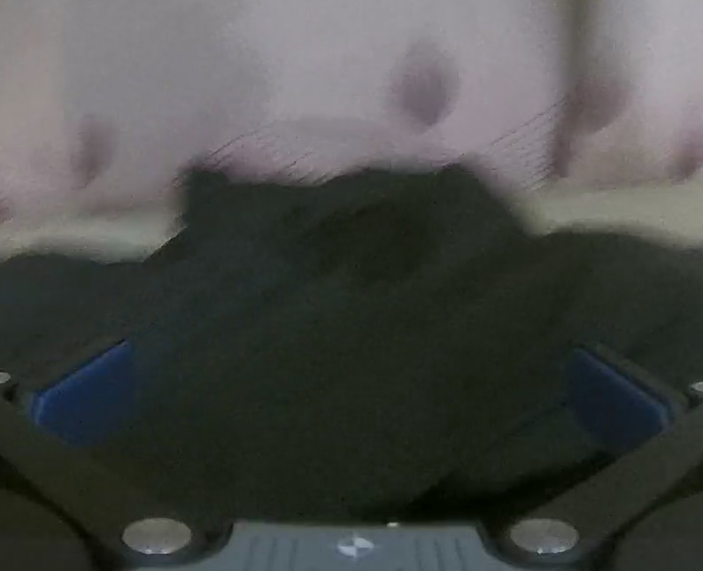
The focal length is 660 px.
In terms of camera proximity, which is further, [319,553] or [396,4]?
[396,4]

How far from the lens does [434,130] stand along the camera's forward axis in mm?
524

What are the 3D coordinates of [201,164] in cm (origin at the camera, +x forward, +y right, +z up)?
(49.0, -11.6, 9.2)

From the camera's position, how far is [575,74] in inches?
20.36

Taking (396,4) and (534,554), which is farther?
(396,4)

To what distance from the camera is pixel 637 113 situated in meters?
0.512

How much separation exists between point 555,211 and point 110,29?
16.04 inches

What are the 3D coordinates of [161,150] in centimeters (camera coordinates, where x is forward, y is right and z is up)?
(47.8, -14.6, 10.1)

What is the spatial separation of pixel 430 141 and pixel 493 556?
48.9 centimetres

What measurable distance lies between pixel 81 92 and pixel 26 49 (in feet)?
0.192

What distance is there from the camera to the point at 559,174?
564 mm

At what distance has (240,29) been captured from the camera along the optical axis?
1.450 ft

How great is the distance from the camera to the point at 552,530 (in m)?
0.066

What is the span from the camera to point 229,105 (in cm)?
47.3

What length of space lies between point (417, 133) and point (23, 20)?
1.080 ft

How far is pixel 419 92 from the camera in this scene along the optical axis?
50.5 cm

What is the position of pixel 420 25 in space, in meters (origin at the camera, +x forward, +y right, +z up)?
(0.476, 0.053, 0.200)

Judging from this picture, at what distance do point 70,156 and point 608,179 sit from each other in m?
0.467

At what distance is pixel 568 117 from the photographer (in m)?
0.536

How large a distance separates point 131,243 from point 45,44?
168mm
